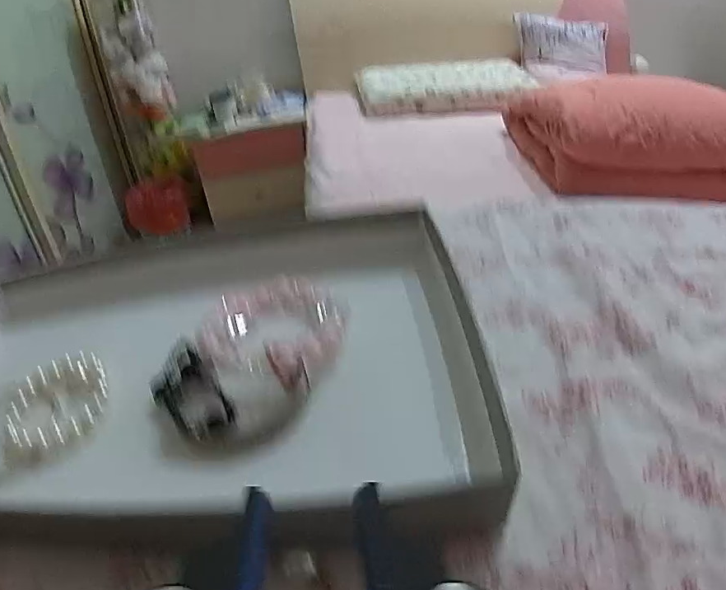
Is point x=6, y=553 farther from the camera than point x=226, y=71? (yes/no) Answer: No.
Estimate the camera's range to point x=500, y=95. Measure in centimeters. Roughly is fine. Answer: 167cm.
distance from camera to point x=35, y=578 in centimeters? Roughly is fine. Answer: 15cm.
Estimate how far from the lens point x=116, y=337 is. Measure in centimeters. Roughly is fine. Answer: 29cm.
point x=720, y=503 vs point x=223, y=96, which is further away Answer: Point x=223, y=96.
Checking: how far is point x=116, y=337 from point x=720, y=503 in centimeters? Roughly is fine. Answer: 34cm.
